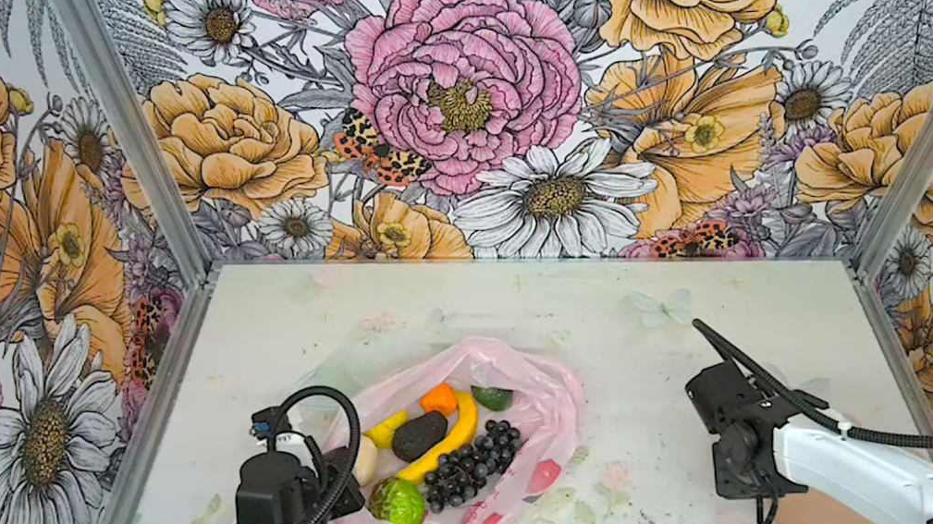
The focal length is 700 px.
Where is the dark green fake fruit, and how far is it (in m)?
(497, 399), 1.011 m
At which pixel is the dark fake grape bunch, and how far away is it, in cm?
(457, 477), 93.0 cm
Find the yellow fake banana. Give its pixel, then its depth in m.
(469, 411), 1.012 m
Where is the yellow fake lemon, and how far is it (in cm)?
(382, 434), 96.4 cm
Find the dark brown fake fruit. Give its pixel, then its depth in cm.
(416, 435), 96.5 cm
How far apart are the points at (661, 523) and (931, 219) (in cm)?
65.4
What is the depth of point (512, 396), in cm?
103.6
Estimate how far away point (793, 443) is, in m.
0.63
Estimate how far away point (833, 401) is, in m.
1.06
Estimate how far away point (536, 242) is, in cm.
125.9
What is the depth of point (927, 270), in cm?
111.3
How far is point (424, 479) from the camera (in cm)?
93.9
